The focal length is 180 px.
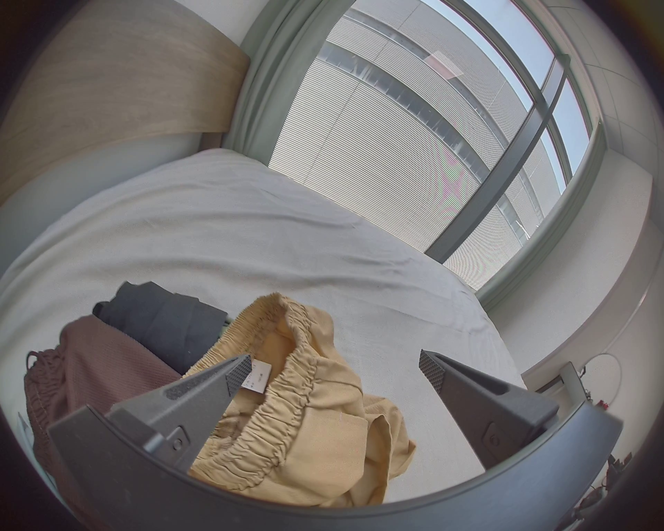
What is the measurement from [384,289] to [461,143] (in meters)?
1.165

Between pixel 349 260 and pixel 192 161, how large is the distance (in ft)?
2.070

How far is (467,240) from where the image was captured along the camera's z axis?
118.1cm

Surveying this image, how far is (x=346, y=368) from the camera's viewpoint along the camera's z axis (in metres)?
0.141

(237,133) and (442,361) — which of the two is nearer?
(442,361)

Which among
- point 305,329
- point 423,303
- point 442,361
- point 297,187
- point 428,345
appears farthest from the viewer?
point 297,187

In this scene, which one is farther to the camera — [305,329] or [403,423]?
[403,423]

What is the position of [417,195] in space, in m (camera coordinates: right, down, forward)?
(0.576, -0.472, 1.089)

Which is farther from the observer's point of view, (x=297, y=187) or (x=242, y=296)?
(x=297, y=187)

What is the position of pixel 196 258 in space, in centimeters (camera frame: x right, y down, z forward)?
(-22.1, -1.2, 25.3)

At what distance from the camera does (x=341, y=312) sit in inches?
13.69

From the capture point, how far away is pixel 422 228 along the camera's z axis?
1.248 meters

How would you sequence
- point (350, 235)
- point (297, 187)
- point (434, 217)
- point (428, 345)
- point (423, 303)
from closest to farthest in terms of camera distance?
point (428, 345) < point (423, 303) < point (350, 235) < point (297, 187) < point (434, 217)

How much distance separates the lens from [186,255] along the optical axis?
0.243 meters

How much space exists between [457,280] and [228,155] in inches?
63.30

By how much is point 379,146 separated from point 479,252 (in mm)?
1192

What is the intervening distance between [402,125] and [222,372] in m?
1.221

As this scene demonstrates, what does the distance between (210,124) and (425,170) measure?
1.191 metres

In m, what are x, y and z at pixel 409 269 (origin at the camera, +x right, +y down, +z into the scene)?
(0.340, 0.017, 0.746)

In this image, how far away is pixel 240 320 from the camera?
0.157m

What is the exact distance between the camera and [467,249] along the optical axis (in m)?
1.226

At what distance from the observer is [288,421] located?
7.9 cm

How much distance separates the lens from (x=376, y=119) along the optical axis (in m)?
0.804
